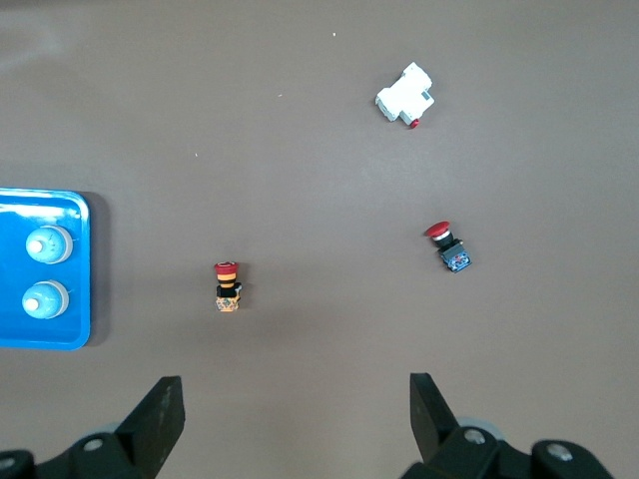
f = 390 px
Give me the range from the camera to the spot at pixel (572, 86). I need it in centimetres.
~60.3 centimetres
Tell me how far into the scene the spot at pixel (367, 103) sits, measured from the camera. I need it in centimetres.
~61.6 centimetres
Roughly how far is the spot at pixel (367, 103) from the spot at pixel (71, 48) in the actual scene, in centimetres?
~49.0 centimetres
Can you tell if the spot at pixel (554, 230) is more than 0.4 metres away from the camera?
yes
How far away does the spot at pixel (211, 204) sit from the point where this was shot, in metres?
~0.638 metres
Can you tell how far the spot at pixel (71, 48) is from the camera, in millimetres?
~622 millimetres
